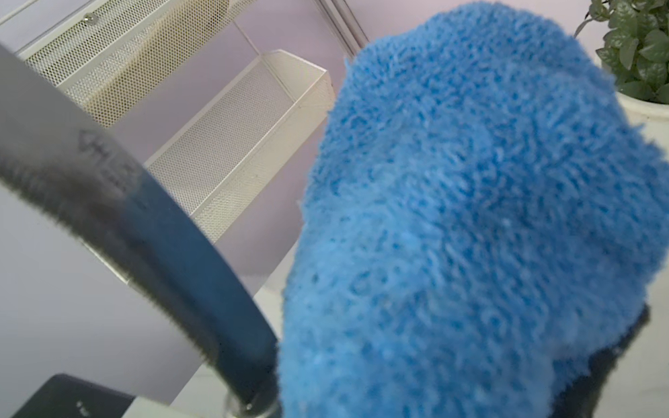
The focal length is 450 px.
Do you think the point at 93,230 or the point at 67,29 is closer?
the point at 93,230

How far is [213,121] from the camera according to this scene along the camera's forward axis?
25.45 inches

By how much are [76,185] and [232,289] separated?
3.2cm

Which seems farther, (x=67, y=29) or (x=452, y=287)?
(x=67, y=29)

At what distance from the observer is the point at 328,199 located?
0.07 m

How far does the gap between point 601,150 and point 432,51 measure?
0.03 meters

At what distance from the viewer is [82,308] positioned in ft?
2.07

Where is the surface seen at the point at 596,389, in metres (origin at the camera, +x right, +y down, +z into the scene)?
(0.040, 0.025, 0.067)

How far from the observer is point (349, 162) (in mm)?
71

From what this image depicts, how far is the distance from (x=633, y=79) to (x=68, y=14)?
0.60m

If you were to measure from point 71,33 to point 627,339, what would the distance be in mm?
637

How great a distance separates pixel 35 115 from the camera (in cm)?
6.7

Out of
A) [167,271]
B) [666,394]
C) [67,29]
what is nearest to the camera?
[167,271]

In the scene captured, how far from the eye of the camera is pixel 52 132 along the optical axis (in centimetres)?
6.8

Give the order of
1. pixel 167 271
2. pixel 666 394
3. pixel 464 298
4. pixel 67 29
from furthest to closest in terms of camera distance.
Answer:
pixel 67 29 > pixel 666 394 > pixel 167 271 > pixel 464 298

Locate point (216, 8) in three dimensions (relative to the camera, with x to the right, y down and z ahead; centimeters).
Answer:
(-13.3, -21.8, 52.4)

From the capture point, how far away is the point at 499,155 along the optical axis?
0.06 metres

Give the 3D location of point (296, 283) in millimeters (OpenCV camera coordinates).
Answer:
(-5, 9, 67)

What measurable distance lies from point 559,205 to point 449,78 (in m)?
0.03

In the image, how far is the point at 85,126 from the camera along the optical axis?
71 millimetres

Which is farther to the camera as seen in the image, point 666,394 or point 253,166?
point 253,166

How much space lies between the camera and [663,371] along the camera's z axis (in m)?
0.31

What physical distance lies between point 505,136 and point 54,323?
67.3 cm
